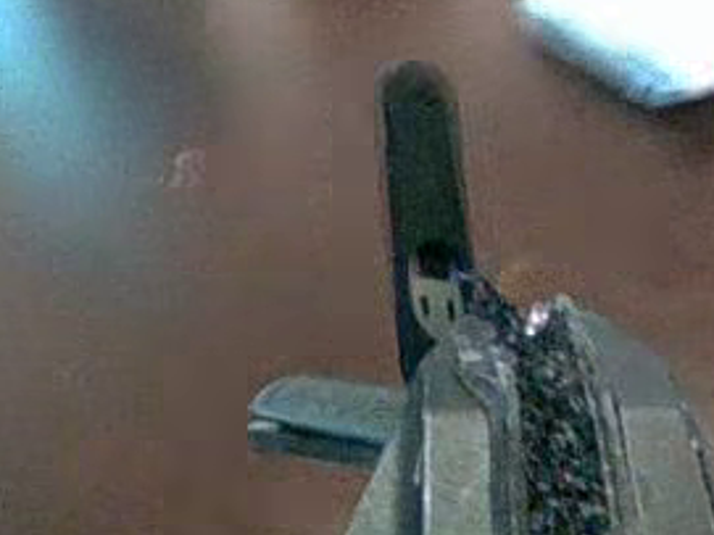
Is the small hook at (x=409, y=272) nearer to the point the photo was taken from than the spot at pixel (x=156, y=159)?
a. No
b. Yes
b. Yes
